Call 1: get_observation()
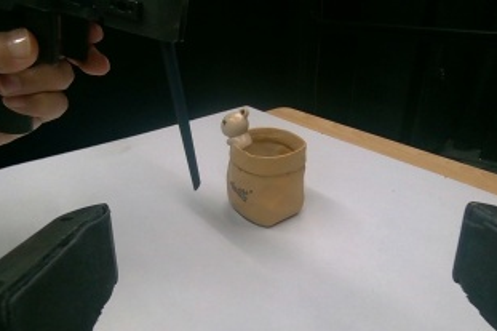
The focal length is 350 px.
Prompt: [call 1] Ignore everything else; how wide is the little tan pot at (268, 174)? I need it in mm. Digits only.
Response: 76

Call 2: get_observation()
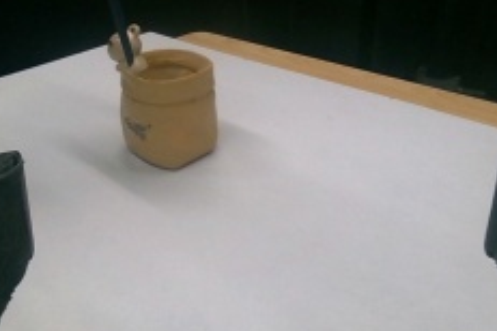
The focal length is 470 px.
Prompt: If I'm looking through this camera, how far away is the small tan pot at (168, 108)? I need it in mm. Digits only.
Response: 351

